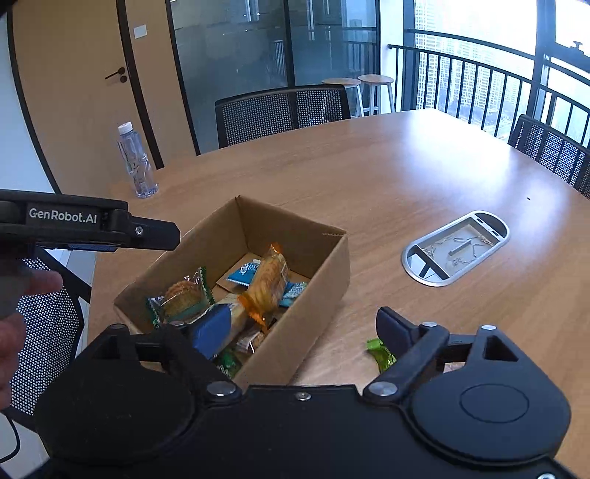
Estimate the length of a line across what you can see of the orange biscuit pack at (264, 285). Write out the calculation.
True span ≈ 3.7 cm
Edges: (251, 280), (282, 294)
Span in the image = √((282 − 251)² + (294 − 280)²) = 34 px
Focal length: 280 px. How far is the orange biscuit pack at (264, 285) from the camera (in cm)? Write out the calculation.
Distance from the camera = focal length × true span / span in the image = 280 × 3.7 / 34 = 30.5 cm
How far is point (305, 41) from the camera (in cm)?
171.7
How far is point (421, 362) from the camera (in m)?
0.067
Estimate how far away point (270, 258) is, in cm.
32.4
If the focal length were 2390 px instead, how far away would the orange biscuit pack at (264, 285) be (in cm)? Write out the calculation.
Distance from the camera = focal length × true span / span in the image = 2390 × 3.7 / 34 = 260.1 cm
